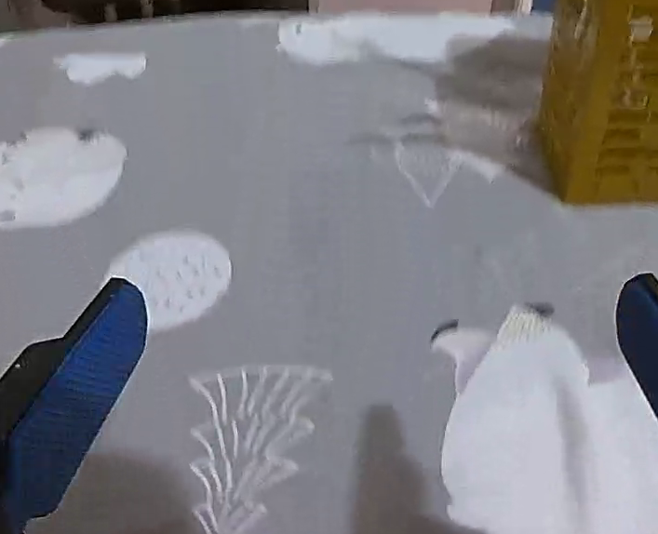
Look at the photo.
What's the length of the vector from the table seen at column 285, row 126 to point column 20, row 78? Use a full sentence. Taking depth into account, the table seen at column 285, row 126 and point column 20, row 78 are 0.231 metres apart.
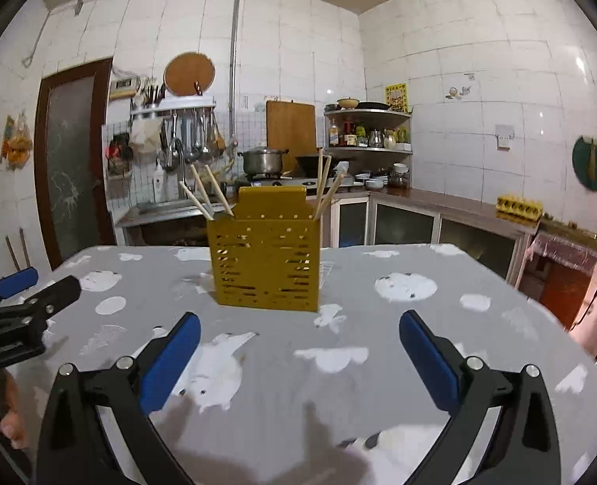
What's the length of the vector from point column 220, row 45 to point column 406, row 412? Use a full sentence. Taking depth into account, point column 220, row 45 and point column 406, row 412 are 2.092 metres apart.
